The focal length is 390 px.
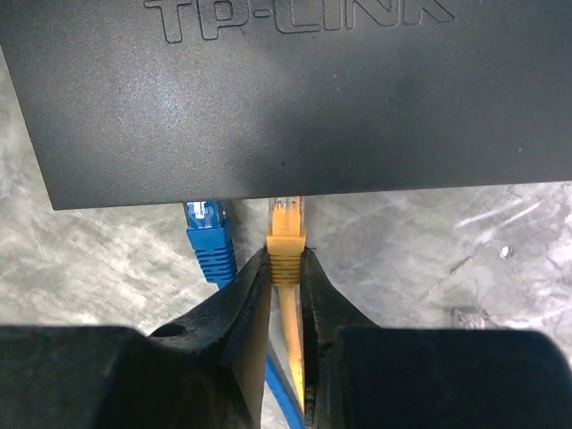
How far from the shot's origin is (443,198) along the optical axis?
13.9cm

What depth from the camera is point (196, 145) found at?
10.8 centimetres

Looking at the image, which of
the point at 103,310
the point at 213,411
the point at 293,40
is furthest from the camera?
the point at 103,310

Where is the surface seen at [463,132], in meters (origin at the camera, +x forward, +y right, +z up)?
(0.103, 0.048, 0.022)

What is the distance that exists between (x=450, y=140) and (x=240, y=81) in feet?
0.191

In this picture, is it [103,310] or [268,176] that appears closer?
[268,176]

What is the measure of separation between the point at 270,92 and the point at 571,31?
0.254 ft

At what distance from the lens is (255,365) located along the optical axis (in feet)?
0.318

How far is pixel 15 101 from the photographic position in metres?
0.134

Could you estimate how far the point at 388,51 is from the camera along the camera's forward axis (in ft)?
0.317

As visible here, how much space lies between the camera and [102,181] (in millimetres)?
113

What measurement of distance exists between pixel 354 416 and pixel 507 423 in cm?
1.1

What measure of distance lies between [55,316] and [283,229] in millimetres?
109

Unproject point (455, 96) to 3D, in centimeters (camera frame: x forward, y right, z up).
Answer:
(10.0, 4.4, 3.1)

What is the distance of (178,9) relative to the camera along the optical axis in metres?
0.094

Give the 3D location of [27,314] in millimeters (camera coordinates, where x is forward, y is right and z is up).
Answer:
(169, -110, -42)

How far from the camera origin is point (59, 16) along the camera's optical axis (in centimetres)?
9.6

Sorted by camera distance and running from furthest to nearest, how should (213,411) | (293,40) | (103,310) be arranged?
(103,310), (293,40), (213,411)

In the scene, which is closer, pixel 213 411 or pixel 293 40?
pixel 213 411

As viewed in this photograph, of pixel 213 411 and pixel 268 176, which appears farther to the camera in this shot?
pixel 268 176

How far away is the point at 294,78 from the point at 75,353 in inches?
3.29

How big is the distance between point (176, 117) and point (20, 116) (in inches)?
2.78

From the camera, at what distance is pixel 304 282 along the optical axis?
0.111 metres
